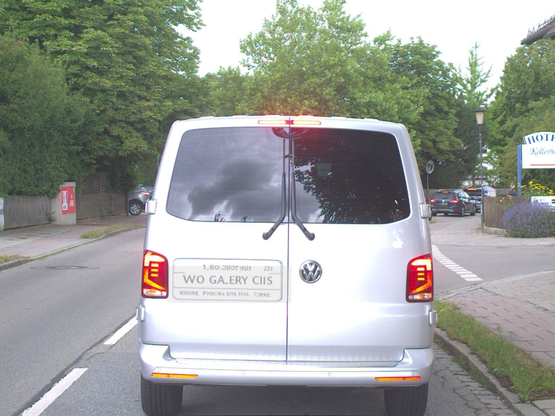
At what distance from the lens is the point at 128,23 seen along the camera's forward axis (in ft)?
148

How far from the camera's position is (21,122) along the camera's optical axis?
3322 cm

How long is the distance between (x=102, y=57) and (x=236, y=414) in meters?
38.3

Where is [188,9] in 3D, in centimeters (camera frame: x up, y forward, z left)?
(833, 5019, 375)

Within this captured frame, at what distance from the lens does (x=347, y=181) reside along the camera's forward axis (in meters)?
7.03

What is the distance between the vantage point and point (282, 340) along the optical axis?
274 inches

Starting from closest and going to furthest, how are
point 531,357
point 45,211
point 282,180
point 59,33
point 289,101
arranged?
1. point 282,180
2. point 531,357
3. point 45,211
4. point 59,33
5. point 289,101

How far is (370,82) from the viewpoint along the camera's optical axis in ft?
259

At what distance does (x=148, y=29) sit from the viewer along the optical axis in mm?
46976

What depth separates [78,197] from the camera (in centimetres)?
4419

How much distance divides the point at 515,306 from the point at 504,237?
19224mm

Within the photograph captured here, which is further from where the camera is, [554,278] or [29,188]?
[29,188]

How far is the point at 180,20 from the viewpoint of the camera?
49235 millimetres

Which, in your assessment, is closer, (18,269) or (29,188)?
(18,269)

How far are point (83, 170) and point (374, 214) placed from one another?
38214 mm

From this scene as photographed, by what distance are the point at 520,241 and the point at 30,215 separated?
51.8 feet

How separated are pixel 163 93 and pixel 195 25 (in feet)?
20.0

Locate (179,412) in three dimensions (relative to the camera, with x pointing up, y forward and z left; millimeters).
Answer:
(-1191, 6967, 572)

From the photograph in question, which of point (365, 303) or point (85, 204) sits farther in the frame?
point (85, 204)

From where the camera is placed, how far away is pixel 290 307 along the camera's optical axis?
22.9 feet

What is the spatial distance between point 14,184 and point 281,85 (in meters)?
45.1

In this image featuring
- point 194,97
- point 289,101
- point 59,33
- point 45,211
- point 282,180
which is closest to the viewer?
point 282,180

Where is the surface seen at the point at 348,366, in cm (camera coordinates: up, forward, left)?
(-92, 692, -41)
